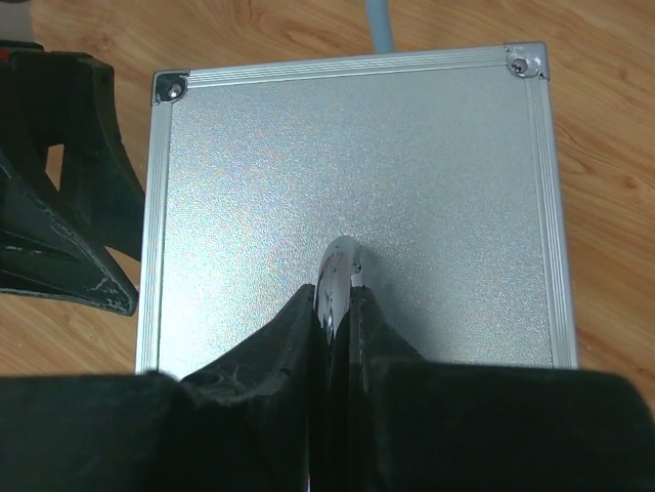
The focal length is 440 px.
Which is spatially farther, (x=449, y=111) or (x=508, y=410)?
(x=449, y=111)

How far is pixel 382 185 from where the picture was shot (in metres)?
0.156

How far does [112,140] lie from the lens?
246 millimetres

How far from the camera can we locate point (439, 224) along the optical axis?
0.495ft

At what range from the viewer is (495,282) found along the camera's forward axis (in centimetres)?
14.5

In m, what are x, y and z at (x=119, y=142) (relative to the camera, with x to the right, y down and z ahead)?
(-0.117, -0.058, 0.252)

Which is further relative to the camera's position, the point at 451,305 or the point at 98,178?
the point at 98,178

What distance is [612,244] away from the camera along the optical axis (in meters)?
0.293

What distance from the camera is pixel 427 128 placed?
157mm

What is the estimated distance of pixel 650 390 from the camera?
276mm

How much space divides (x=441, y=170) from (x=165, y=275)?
0.350 ft

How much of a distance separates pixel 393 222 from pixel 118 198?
175mm

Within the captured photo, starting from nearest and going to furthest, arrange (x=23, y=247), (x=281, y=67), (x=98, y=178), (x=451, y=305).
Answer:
(x=451, y=305) → (x=281, y=67) → (x=23, y=247) → (x=98, y=178)

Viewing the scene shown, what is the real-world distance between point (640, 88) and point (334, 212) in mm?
291

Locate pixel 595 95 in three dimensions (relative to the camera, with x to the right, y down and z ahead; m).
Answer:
(0.198, -0.111, 0.312)

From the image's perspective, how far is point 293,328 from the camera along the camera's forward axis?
0.104 meters

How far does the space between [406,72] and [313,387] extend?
0.390 ft

